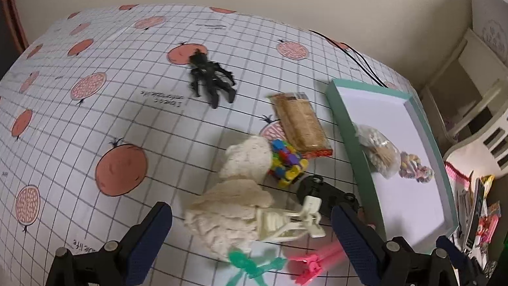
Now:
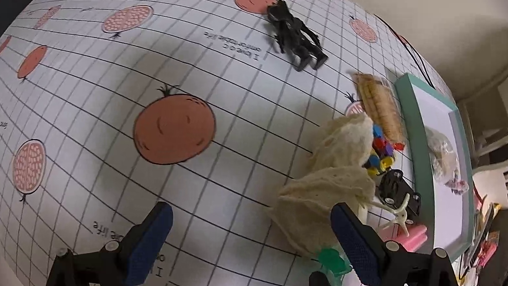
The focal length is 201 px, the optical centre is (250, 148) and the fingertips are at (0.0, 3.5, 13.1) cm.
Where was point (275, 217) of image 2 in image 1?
[191, 228]
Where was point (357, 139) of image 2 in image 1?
[241, 157]
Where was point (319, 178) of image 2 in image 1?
[210, 193]
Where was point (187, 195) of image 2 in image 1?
[130, 216]
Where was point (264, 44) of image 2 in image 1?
[186, 91]
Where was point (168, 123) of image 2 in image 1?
[116, 166]
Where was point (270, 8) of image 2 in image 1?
[191, 58]
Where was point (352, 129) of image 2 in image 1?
[235, 149]
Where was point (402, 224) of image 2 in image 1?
[309, 226]
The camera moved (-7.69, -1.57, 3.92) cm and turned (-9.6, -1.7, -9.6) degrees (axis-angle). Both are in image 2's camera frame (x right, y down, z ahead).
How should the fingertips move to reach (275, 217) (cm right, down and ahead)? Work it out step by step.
Match in image 1: (191, 228)
Lens distortion: too large to triangulate
Estimated depth ~ 14.1 cm
Right of the camera ~ 1.9 cm
Down from the camera ~ 5.1 cm
Offset = (right, down, depth) - fingertips = (1.9, 5.1, 14.1) - (0.0, 3.5, 13.1) = (1.9, 1.6, 1.0) cm
If I closed now, would that point be between the fingertips? maybe
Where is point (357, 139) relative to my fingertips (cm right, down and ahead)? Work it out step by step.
Match in image 1: (241, 157)
Lens distortion: too large to triangulate
Estimated depth ~ 12.9 cm
Right of the camera ~ 7.7 cm
Down from the camera ~ -0.7 cm
Offset = (right, down, depth) - fingertips = (7.7, -0.7, 12.9) - (0.0, 3.5, 13.1) = (7.7, -4.2, -0.2) cm
If I closed now, would that point be between the fingertips? no
